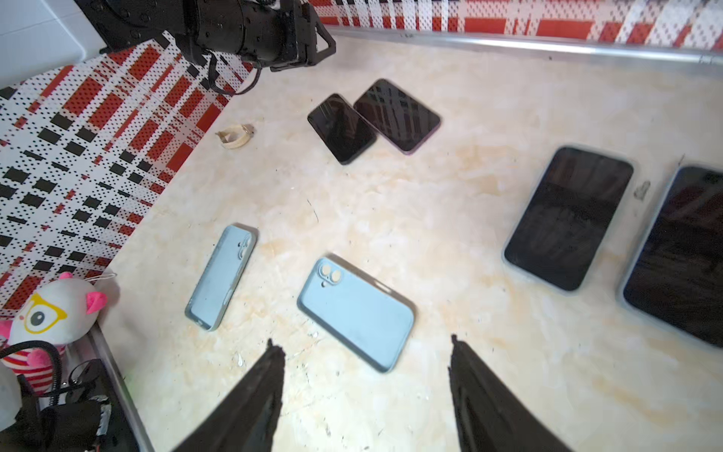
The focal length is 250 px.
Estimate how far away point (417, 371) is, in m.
0.27
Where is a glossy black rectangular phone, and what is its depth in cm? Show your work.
Position in the image: (347, 135)
Edge pixels: (324, 142), (358, 114)
Size in the image = √((358 - 324)² + (142 - 114)²) = 44 px
Actual size ≈ 7.2 cm
Depth = focal length × actual size / size in the image = 250 × 7.2 / 44 = 40.9 cm
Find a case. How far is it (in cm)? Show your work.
Position in the image: (365, 314)
Edge pixels: (306, 280), (405, 343)
Size in the image = √((405 - 306)² + (343 - 280)²) = 117 px
Actual size ≈ 15.1 cm
Depth = focal length × actual size / size in the image = 250 × 15.1 / 117 = 32.3 cm
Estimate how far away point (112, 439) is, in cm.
35.9
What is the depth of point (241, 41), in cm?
29.4
